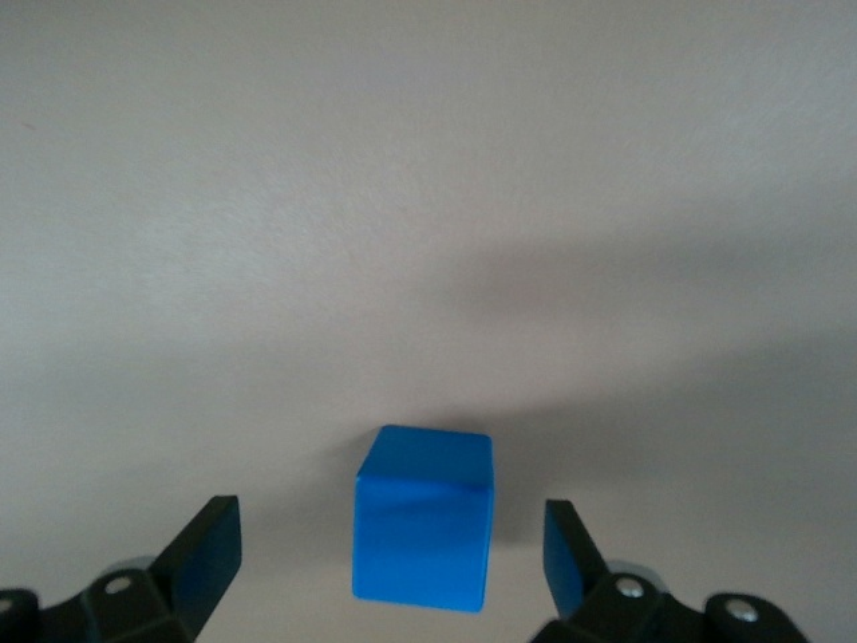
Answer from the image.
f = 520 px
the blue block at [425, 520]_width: 5 centimeters
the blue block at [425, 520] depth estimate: 18 centimeters
